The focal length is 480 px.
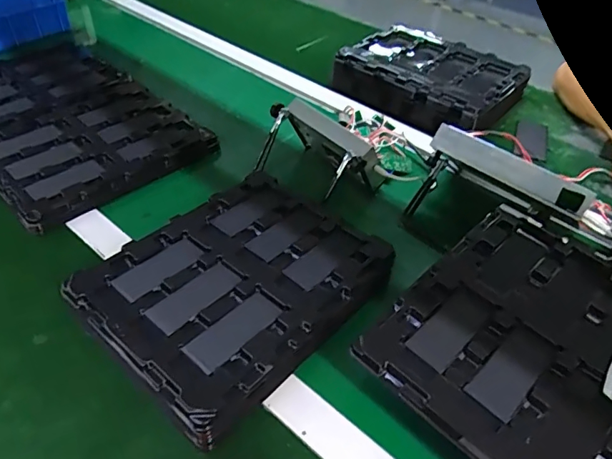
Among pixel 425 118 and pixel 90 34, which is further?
pixel 90 34

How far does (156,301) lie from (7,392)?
14.7 centimetres

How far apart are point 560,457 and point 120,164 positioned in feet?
1.933

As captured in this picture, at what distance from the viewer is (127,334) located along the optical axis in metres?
0.435

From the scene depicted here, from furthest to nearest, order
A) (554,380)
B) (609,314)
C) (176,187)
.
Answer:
(176,187)
(609,314)
(554,380)

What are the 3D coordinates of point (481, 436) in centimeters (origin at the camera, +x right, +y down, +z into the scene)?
(13.0, 15.3, 35.5)

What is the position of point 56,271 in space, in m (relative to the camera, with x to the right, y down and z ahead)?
(-0.271, 0.045, 0.521)

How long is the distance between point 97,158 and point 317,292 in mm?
377

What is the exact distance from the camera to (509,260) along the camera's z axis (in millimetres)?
492

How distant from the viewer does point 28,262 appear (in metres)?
0.532

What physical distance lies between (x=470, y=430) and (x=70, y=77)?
80.8 centimetres

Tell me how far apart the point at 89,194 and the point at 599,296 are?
1.892 feet

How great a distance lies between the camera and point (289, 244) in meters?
0.533

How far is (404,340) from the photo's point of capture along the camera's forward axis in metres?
0.410

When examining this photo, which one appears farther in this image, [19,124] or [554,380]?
[19,124]

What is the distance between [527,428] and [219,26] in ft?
3.233

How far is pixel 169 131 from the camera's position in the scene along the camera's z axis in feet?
2.338

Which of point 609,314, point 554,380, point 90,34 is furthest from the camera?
point 90,34

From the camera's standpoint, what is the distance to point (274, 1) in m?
1.095

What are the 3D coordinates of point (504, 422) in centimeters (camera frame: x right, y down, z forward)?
(15.0, 14.6, 36.4)

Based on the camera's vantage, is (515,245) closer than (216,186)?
Yes

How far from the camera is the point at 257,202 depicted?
58.6cm

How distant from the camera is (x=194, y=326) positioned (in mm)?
446
